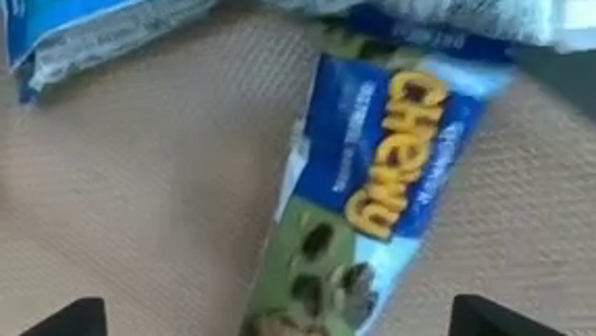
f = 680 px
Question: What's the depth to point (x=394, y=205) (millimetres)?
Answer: 138 millimetres

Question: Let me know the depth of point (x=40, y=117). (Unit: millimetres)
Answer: 158 millimetres

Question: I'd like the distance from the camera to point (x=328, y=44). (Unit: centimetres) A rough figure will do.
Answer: 14 centimetres

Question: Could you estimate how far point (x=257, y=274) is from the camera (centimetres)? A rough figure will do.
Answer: 15 centimetres

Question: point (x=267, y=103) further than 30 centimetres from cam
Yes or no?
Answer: No

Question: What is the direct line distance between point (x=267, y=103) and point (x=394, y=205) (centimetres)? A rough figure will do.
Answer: 4 centimetres

